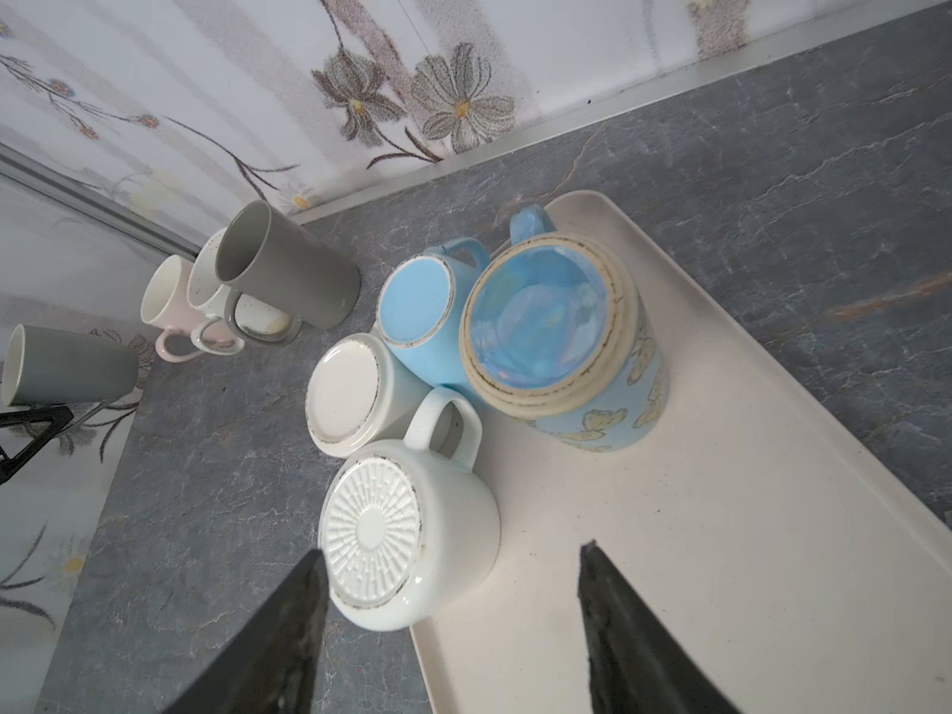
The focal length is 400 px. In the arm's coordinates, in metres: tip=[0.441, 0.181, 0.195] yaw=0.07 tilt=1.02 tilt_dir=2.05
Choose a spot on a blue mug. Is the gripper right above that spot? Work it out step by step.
Blue mug: at (427, 286)
Where the gripper would land: (617, 561)
Gap right in the picture: about -0.061 m
Gap up in the picture: about 0.135 m
Picture right, in the arm's axes = (cos(yaw), sin(yaw)) = (cos(0.07), sin(0.07)) = (0.998, 0.070)
Picture up, in the arm's axes = (-sin(yaw), cos(yaw)) = (-0.070, 0.998)
Move = gap right * picture right + gap up * picture up = -0.061 * (0.998, 0.070) + 0.135 * (-0.070, 0.998) = (-0.070, 0.130) m
Goal = tip + move = (0.441, 0.181) + (-0.070, 0.130) = (0.371, 0.311) m
Length of the move = sqrt((-0.070)^2 + 0.130^2) = 0.148 m
Lined up (within 0.02 m)? 0.148 >= 0.02, so no
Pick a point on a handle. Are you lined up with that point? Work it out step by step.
Handle: at (443, 395)
Where the gripper would land: (617, 561)
Gap right in the picture: about -0.072 m
Gap up in the picture: about 0.084 m
Picture right, in the arm's axes = (cos(yaw), sin(yaw)) = (cos(0.07), sin(0.07)) = (0.998, 0.070)
Picture up, in the arm's axes = (-sin(yaw), cos(yaw)) = (-0.070, 0.998)
Move = gap right * picture right + gap up * picture up = -0.072 * (0.998, 0.070) + 0.084 * (-0.070, 0.998) = (-0.078, 0.079) m
Goal = tip + move = (0.441, 0.181) + (-0.078, 0.079) = (0.363, 0.260) m
Length of the move = sqrt((-0.078)^2 + 0.079^2) = 0.111 m
Lined up (within 0.02 m)? 0.111 >= 0.02, so no
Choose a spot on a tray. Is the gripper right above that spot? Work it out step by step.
Tray: at (808, 581)
Where the gripper would land: (617, 561)
Gap right in the picture: about 0.083 m
Gap up in the picture: about -0.006 m
Picture right, in the arm's axes = (cos(yaw), sin(yaw)) = (cos(0.07), sin(0.07)) = (0.998, 0.070)
Picture up, in the arm's axes = (-sin(yaw), cos(yaw)) = (-0.070, 0.998)
Move = gap right * picture right + gap up * picture up = 0.083 * (0.998, 0.070) + (-0.006) * (-0.070, 0.998) = (0.083, 0.000) m
Goal = tip + move = (0.441, 0.181) + (0.083, 0.000) = (0.524, 0.181) m
Length of the move = sqrt(0.083^2 + 0.000^2) = 0.083 m
Lined up (within 0.02 m)? 0.083 >= 0.02, so no
